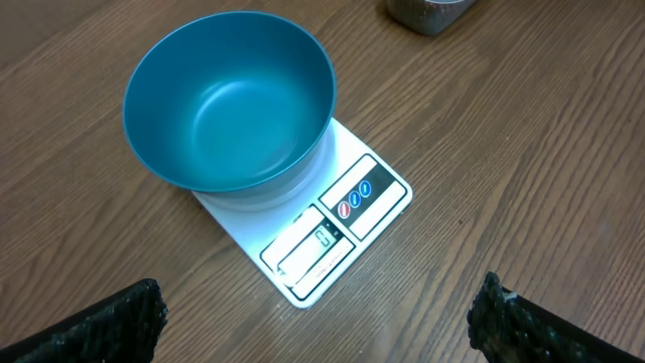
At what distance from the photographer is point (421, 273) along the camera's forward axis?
0.968 feet

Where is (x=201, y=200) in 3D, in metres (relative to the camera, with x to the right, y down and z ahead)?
(-0.115, 0.016, 0.306)

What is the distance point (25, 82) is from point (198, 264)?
12.94 inches

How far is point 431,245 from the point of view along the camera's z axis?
30.4cm

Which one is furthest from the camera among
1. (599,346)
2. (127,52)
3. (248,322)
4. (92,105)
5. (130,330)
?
(127,52)

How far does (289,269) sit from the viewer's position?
284 millimetres

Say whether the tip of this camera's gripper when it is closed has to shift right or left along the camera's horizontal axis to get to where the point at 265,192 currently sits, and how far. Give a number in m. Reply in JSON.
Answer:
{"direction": "left", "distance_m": 0.046}

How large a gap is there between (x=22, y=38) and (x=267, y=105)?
0.367 metres

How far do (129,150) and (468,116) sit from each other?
0.370 m

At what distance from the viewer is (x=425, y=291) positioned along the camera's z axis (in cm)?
28.9

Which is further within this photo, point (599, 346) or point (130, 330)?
point (130, 330)

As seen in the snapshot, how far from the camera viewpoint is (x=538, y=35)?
1.295 ft

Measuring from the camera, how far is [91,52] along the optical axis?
1.343 feet

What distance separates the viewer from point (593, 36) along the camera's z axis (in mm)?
392

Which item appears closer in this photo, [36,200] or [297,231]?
[297,231]

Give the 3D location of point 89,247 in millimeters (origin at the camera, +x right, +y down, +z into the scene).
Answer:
(-228, 63, 315)

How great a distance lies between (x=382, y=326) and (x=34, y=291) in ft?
1.050

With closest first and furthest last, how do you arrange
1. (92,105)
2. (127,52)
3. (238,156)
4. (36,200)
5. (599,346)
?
(599,346) < (238,156) < (36,200) < (92,105) < (127,52)

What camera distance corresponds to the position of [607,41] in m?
0.388

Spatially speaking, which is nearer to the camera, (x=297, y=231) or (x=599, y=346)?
(x=599, y=346)

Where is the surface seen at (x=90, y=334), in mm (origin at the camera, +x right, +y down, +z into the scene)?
(-49, 32, 68)

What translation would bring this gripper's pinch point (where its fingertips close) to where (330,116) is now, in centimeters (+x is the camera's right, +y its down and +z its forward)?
(0.5, -8.2, 14.2)

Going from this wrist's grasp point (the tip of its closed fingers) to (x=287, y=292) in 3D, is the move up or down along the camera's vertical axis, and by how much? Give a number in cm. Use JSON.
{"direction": "down", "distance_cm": 6.0}

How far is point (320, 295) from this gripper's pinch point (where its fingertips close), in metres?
0.206

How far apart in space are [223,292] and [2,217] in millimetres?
248

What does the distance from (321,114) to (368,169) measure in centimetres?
7.3

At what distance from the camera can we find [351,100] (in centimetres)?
36.8
